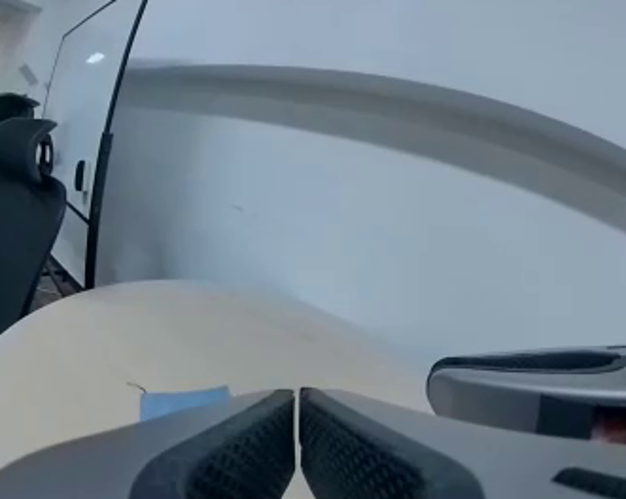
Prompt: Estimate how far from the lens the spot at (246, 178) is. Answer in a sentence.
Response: By my estimate, the spot at (246, 178) is 1.134 metres from the camera.

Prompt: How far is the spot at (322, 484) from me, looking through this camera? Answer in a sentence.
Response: The camera is separated from the spot at (322, 484) by 0.086 metres.

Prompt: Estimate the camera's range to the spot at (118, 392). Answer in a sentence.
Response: The distance between the camera and the spot at (118, 392) comes out to 0.406 metres.

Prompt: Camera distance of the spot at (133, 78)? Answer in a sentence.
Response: From the viewpoint of this photo, the spot at (133, 78) is 1.316 metres away.

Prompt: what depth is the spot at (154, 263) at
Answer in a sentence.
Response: Along the camera's viewing axis, the spot at (154, 263) is 1.415 metres out.

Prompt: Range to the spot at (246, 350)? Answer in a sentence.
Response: Along the camera's viewing axis, the spot at (246, 350) is 0.665 metres out.

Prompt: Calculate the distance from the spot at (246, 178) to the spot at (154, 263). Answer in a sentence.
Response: Measured in 3D, the distance from the spot at (246, 178) to the spot at (154, 263) is 0.750 metres.

